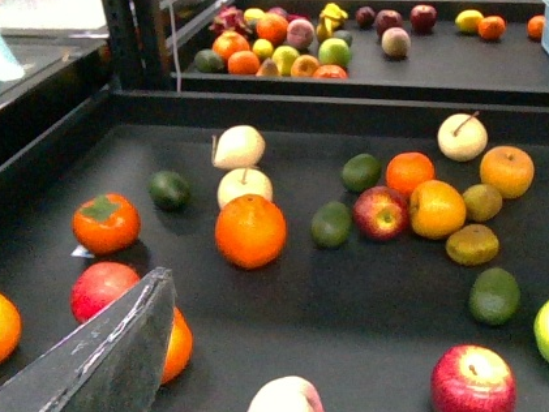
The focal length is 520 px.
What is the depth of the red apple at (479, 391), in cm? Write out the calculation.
Physical size ≈ 8.0 cm
Endpoints: (432, 391), (515, 391)
Size in pixels = 515 − 432 = 83 px
Depth = focal length × physical size / size in pixels = 520 × 8.0 / 83 = 50.1 cm
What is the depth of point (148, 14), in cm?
106.3
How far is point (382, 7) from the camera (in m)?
1.914
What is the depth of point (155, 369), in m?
0.092
